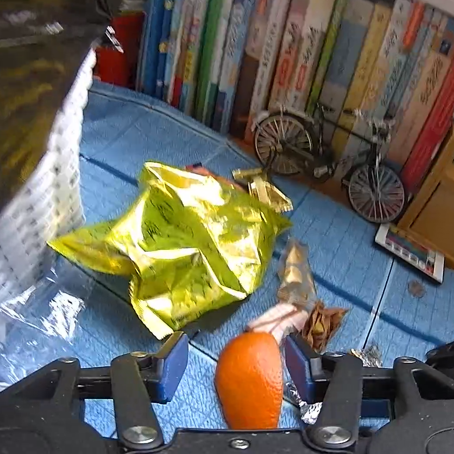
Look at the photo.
direction to move the model bicycle to reach the yellow wrapper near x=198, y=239, left or right: left
Along the image's vertical axis, the model bicycle is displaced from the yellow wrapper in this direction: up.
